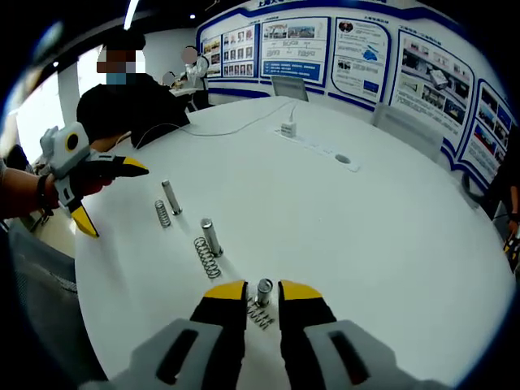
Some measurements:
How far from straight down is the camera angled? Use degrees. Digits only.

48

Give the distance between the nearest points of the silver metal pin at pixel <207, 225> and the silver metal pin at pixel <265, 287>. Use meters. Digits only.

0.07

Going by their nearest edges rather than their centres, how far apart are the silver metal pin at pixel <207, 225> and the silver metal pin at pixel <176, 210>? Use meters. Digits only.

0.09

